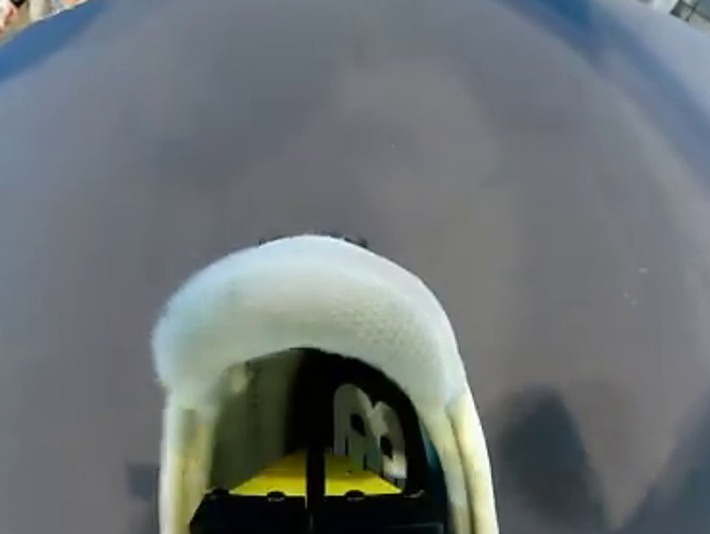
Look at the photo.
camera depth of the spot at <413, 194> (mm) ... 187
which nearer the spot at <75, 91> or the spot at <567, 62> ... spot at <75, 91>
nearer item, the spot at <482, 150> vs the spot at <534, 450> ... spot at <534, 450>
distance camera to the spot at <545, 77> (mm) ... 220
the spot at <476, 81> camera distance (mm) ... 212
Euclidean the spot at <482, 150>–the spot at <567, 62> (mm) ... 120
